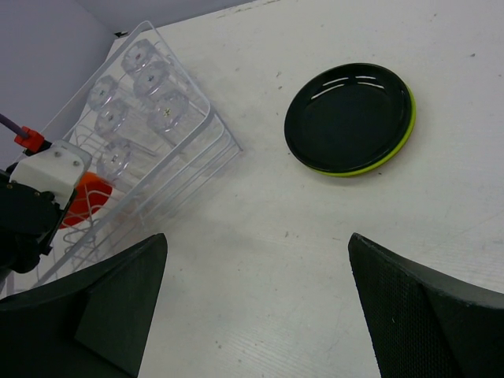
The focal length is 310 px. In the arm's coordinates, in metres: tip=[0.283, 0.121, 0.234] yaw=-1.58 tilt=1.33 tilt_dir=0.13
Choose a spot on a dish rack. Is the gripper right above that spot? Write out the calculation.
Dish rack: pixel (179, 177)
Going straight down, the gripper lands at: (359, 285)
Gap right in the image ~ -0.268 m
Gap up in the image ~ 0.190 m
Image right, in the arm's axes = (cos(yaw), sin(yaw)) = (cos(-1.58), sin(-1.58)) = (-0.009, -1.000)
Image up, in the arm's axes = (-sin(yaw), cos(yaw)) = (1.000, -0.009)
Move = gap right * image right + gap up * image up = -0.268 * (-0.009, -1.000) + 0.190 * (1.000, -0.009) = (0.192, 0.266) m
New position = tip + move = (0.283, 0.121) + (0.192, 0.266) = (0.475, 0.387) m
Length of the move = sqrt(0.192**2 + 0.266**2) = 0.328 m
Lined up (within 0.02 m)? 0.328 >= 0.02, so no
